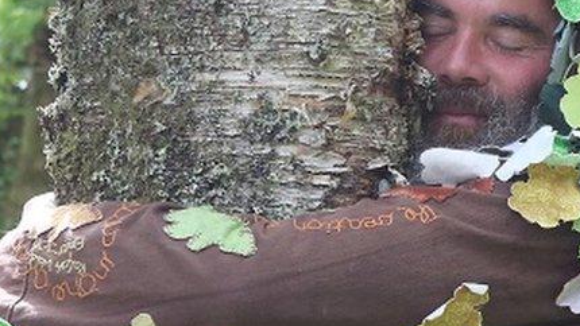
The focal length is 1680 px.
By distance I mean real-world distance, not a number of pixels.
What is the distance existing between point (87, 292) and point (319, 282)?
0.29 metres

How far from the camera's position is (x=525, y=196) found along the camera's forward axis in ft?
6.96

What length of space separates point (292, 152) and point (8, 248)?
15.9 inches

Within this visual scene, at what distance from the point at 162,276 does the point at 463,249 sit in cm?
37

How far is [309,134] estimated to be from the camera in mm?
2205

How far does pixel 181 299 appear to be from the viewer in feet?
6.69

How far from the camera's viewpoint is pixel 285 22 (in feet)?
7.24

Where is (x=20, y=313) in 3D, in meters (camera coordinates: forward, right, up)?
(2.14, -0.34, -0.19)

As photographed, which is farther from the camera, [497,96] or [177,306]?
[497,96]

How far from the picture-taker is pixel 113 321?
6.77ft

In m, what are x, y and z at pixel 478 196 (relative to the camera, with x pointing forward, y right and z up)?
(2.13, 0.24, -0.04)

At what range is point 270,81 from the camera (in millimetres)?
2199

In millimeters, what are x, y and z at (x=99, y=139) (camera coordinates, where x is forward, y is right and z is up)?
(2274, -259, 32)

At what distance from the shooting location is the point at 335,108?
2.23 meters

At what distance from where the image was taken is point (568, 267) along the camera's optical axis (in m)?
2.13

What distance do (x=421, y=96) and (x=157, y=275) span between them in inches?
20.6

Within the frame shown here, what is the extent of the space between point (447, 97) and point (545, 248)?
0.37 m

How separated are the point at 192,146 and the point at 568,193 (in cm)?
49

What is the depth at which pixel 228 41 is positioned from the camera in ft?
7.22
